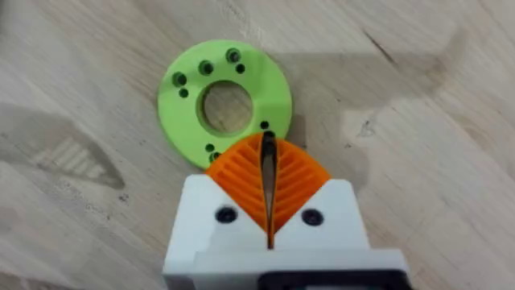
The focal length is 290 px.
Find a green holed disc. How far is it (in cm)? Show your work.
Pixel: (219, 60)
Opposite edges: (161, 122), (282, 74)
Size in the image = √((282 - 161)² + (122 - 74)²) = 130 px
True size ≈ 8.7 cm
Distance from the camera = focal length × true size / size in the image = 290 × 8.7 / 130 = 19.4 cm
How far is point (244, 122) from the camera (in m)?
0.213
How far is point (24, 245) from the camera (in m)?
0.232
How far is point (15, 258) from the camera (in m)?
0.234
